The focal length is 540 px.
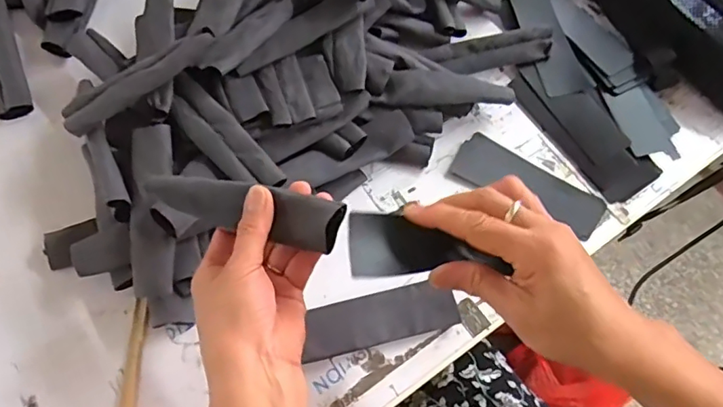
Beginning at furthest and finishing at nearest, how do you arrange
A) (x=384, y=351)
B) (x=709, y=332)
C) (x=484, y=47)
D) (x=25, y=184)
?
(x=709, y=332) → (x=484, y=47) → (x=25, y=184) → (x=384, y=351)

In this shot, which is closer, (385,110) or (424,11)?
(385,110)

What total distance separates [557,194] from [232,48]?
1.140 feet

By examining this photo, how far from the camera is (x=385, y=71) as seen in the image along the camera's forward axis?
52.4 cm

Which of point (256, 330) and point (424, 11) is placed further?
point (424, 11)

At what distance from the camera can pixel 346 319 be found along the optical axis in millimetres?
463

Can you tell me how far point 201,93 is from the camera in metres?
0.49

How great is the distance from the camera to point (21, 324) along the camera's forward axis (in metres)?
0.47

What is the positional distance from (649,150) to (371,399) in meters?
0.38

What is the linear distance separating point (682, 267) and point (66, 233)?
4.572 ft

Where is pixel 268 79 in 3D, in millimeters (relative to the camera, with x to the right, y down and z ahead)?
(-87, -116, 501)

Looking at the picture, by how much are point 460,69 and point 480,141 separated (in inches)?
3.45

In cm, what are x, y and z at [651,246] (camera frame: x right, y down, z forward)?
(75.1, 11.2, 138.8)

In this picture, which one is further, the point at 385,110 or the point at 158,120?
the point at 385,110

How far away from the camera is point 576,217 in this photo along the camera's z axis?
53.7cm

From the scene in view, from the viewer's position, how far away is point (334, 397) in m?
0.45

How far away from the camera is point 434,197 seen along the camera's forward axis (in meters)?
0.54

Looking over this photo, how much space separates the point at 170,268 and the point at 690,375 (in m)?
0.38

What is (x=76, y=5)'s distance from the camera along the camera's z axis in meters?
0.58

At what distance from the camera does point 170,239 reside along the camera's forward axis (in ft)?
1.50

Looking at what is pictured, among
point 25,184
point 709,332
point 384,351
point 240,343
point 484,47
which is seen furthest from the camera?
point 709,332

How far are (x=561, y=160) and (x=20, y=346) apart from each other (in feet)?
1.77

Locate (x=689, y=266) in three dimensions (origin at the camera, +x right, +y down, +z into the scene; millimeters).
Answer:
(830, 159, 1357)
